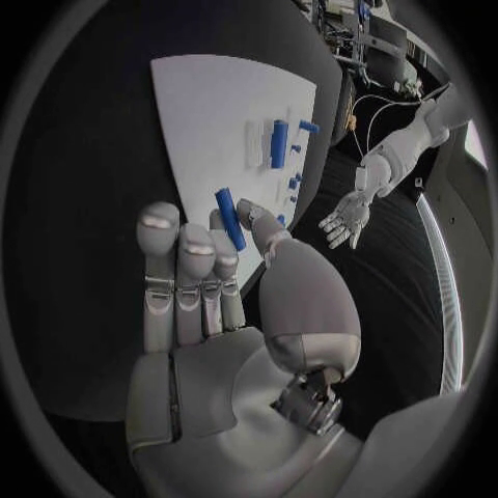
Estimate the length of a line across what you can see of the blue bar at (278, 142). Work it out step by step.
True size ≈ 6.2 cm
Edges: (275, 168), (281, 120)
Size in the image = sqrt((281 - 275)^2 + (168 - 120)^2) = 48 px
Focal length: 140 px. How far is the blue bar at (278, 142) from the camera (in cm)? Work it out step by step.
Depth = focal length * true size / size in the image = 140 * 6.2 / 48 = 18.1 cm
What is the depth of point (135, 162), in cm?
8.5
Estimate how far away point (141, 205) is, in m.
0.107
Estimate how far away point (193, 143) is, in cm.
11.9
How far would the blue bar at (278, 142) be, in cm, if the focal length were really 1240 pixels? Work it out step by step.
Depth = focal length * true size / size in the image = 1240 * 6.2 / 48 = 160.2 cm
